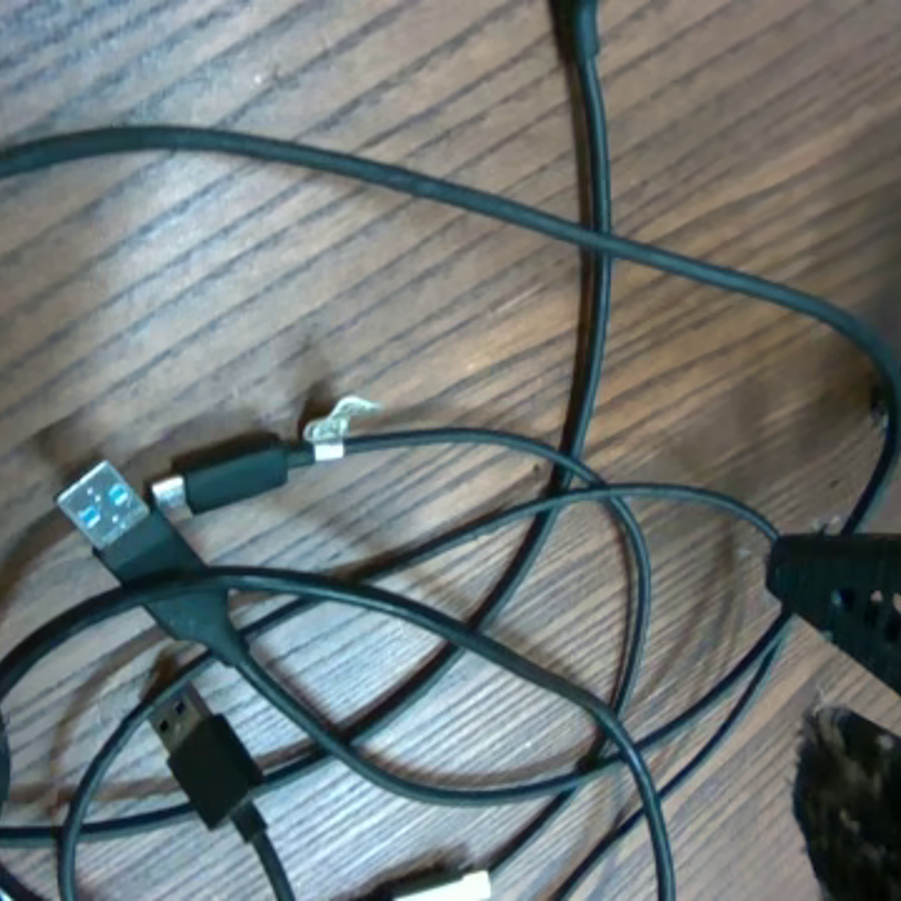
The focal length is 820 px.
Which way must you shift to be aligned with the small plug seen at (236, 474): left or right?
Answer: It's left for the small plug seen at (236, 474).
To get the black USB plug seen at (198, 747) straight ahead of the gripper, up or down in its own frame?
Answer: To aim directly at the black USB plug seen at (198, 747), the end effector must shift, in its own frame, down.
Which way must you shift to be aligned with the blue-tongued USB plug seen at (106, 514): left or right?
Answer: It's left for the blue-tongued USB plug seen at (106, 514).
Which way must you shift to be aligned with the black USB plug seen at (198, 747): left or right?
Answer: It's left for the black USB plug seen at (198, 747).
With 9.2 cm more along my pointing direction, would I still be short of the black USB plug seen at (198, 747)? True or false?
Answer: False
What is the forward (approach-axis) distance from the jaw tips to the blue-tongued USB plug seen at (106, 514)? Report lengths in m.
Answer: 0.058 m more.
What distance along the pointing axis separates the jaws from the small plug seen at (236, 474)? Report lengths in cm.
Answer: Still 7.2 cm.
